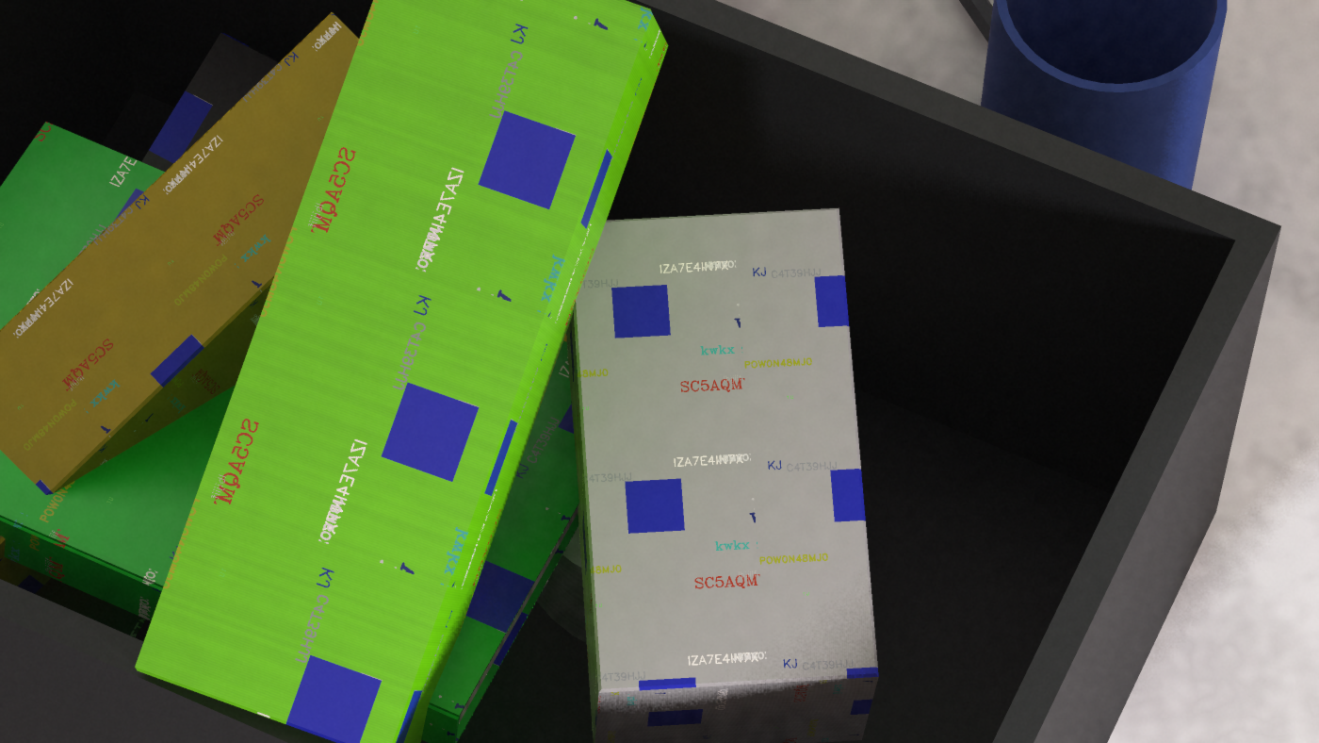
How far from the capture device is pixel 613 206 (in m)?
1.561

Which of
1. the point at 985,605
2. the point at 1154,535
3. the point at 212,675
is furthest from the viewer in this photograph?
the point at 985,605

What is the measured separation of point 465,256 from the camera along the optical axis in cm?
134.1

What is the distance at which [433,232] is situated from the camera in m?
1.342

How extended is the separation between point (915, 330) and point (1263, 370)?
12.5cm

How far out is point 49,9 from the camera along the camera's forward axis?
1.534 m

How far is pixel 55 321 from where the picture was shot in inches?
56.39

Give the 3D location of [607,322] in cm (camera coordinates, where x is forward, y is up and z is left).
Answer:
(140.3, 1.3, 1.4)

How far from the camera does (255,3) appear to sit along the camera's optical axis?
1.556m

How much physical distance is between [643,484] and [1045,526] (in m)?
0.215

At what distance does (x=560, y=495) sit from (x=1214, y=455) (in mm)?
200

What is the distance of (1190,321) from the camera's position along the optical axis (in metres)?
1.466

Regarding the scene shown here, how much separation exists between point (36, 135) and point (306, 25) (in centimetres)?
9.1

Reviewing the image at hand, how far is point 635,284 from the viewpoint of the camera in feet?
4.616

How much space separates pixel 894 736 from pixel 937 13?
10.29 inches

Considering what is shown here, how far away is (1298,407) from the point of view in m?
1.589

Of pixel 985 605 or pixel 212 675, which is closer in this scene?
pixel 212 675

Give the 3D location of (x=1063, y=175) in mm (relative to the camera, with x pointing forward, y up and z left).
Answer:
(1432, 55, -113)

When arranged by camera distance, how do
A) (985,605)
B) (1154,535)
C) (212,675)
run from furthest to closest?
(985,605) > (1154,535) > (212,675)

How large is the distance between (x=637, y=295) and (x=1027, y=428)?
198 mm

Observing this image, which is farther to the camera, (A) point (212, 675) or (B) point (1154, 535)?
(B) point (1154, 535)

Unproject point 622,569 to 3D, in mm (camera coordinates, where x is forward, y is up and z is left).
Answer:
(1380, -53, 10)
